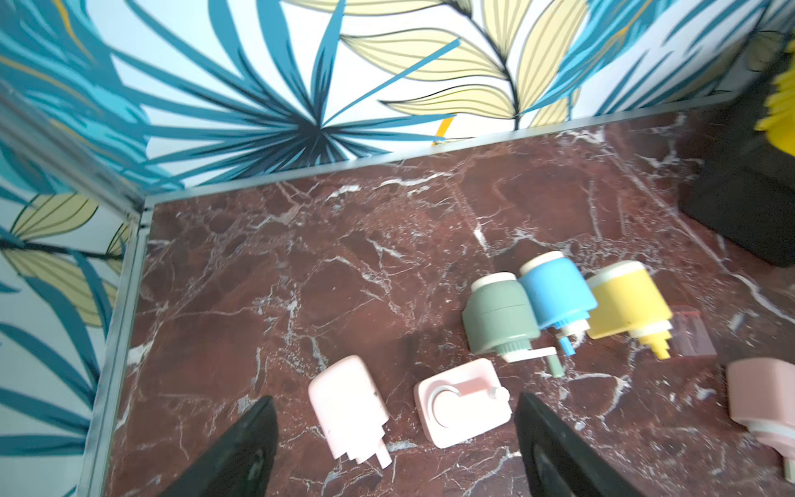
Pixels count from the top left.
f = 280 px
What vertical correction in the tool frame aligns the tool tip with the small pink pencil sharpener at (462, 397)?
You'd move 5.4 inches down.
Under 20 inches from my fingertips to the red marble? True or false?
True.
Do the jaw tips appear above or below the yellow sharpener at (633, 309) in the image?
In the image, the jaw tips are below the yellow sharpener at (633, 309).
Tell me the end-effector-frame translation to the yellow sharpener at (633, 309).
The gripper should go 9.6 inches to the right, 3.7 inches down and 6.5 inches forward.
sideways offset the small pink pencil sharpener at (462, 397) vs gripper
Estimate: 2.3 inches to the right.
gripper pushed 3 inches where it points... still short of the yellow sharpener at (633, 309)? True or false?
True.
